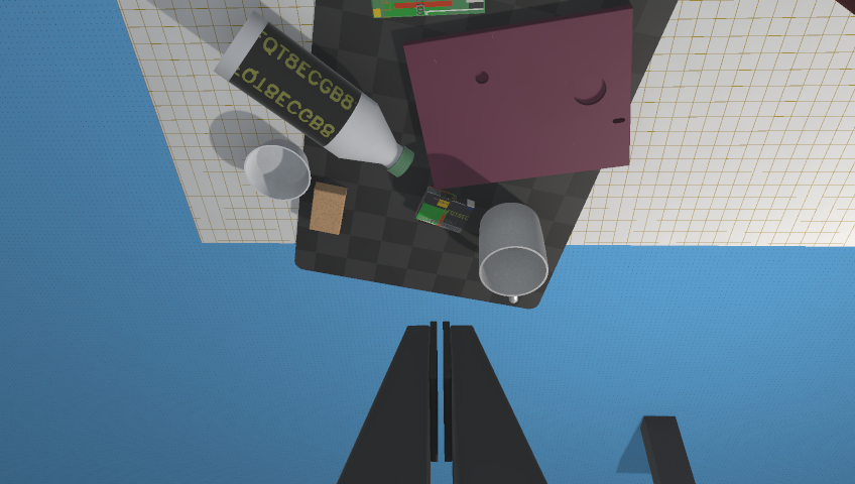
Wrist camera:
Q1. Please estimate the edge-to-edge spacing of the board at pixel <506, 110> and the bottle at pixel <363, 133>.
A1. 0.7 inches

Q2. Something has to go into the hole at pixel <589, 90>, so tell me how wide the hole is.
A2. 1.2 inches

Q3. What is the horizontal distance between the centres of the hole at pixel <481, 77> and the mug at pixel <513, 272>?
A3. 7.6 inches

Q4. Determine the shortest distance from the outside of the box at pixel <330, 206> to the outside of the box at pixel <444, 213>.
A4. 3.2 inches

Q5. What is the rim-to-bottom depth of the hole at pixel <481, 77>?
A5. 0.2 inches

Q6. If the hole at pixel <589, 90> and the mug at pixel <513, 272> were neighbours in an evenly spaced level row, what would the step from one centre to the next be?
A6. 7.4 inches

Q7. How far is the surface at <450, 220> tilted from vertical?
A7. 90°

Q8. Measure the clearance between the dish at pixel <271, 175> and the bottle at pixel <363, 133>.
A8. 1.4 inches

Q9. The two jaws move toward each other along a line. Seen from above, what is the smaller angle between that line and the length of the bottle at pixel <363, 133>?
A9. 41°

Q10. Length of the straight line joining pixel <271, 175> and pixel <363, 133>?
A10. 6.1 inches

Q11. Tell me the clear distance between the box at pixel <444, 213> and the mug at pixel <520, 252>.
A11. 0.7 inches

